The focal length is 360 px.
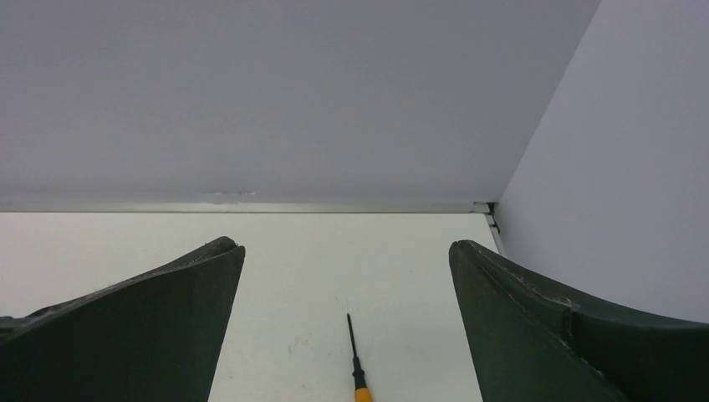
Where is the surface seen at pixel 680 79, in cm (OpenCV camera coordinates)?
(31.1, -11.4, 33.9)

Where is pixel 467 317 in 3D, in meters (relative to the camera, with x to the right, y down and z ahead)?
(0.042, 0.042, 0.130)

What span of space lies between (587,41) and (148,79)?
1.901ft

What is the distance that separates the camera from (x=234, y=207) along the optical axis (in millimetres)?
649

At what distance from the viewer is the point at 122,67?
0.472 metres

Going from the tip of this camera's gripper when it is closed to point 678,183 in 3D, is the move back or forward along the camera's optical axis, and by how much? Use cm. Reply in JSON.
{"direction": "forward", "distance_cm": 19.2}

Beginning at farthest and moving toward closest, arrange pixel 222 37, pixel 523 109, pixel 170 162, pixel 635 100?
1. pixel 170 162
2. pixel 523 109
3. pixel 222 37
4. pixel 635 100

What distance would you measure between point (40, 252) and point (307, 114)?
0.472 meters

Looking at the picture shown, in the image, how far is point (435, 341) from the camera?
0.498 metres

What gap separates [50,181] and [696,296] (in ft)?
2.901

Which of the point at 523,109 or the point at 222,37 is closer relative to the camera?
the point at 222,37

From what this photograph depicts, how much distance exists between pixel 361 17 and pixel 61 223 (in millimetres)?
588

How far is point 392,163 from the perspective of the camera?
0.619 metres

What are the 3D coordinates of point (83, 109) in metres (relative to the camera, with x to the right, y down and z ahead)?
(-0.386, -0.131, 0.516)

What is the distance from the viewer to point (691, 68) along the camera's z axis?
329 mm

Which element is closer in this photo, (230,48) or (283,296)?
(230,48)

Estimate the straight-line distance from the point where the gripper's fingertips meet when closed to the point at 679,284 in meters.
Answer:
0.373

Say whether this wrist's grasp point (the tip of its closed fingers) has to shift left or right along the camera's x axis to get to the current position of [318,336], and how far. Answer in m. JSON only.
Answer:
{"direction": "left", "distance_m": 0.043}

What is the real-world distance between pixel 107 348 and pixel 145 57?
0.500 metres

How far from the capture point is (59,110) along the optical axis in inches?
20.29

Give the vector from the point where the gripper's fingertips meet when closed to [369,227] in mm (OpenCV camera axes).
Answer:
(33, 28, 483)

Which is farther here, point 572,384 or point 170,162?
point 170,162

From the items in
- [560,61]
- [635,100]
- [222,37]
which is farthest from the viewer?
[560,61]

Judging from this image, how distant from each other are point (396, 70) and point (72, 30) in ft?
1.333

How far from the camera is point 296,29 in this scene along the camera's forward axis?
448 mm

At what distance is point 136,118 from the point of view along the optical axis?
1.740ft

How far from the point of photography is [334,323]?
1.667ft
